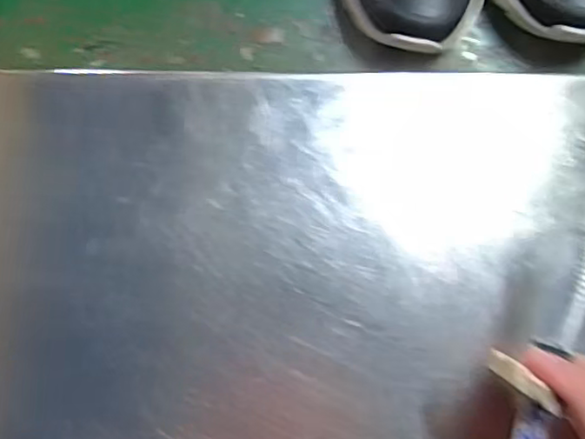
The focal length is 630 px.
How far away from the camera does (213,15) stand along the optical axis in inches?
15.14

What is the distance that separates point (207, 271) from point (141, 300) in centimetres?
3.7

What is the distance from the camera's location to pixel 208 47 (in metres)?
0.382

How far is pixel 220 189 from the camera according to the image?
13.55 inches

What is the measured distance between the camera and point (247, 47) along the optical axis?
383mm

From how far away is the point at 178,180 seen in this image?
13.50 inches

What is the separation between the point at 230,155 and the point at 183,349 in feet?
0.338

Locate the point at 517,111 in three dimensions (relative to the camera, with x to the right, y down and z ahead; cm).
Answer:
(13.7, -6.9, 39.1)

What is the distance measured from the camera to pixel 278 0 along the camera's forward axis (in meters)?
0.387

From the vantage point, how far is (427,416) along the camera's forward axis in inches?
13.51

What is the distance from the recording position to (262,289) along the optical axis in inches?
13.44

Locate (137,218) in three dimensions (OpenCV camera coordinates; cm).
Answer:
(-8.5, -0.2, 34.1)

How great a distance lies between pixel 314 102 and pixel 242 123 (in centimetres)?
4.3

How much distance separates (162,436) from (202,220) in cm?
10.6

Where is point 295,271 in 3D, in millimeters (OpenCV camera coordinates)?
(0, 24, 343)

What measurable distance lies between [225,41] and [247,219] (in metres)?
0.120

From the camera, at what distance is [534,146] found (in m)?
0.384
